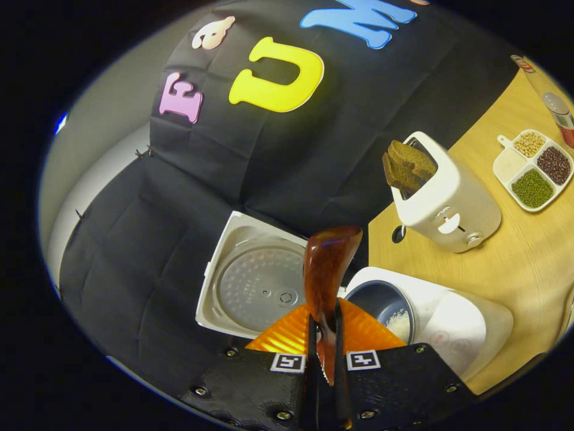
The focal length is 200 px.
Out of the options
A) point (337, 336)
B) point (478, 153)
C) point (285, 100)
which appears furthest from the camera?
point (285, 100)

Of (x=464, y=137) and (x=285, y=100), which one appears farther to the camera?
(x=285, y=100)

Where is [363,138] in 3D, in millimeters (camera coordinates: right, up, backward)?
(237, 288, -546)

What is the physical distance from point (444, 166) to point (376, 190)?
47.8 cm

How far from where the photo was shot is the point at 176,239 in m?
0.871

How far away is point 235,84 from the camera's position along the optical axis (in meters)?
0.525

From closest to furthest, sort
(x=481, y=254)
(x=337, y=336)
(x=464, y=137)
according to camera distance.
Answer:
(x=337, y=336) → (x=481, y=254) → (x=464, y=137)

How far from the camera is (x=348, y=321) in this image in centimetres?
9.5

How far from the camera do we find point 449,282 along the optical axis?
24.2 centimetres

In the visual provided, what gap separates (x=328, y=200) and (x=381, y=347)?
0.707 meters

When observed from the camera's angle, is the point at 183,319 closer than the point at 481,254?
No

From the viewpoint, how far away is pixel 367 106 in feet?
1.518

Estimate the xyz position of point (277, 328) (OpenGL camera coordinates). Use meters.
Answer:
(-0.009, -0.073, -0.094)

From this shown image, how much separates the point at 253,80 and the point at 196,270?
94.4 cm

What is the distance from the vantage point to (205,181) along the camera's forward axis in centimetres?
87.3

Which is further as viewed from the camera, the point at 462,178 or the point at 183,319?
the point at 183,319

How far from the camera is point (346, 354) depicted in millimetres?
60

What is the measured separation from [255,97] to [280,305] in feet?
2.264

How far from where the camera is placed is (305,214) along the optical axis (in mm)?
819

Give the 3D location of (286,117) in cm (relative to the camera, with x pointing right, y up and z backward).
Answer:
(-1.6, 37.6, -57.7)

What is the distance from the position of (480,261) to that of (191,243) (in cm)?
107.0

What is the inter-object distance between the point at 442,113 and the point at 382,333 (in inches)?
25.91

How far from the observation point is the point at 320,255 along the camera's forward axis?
0.086 m
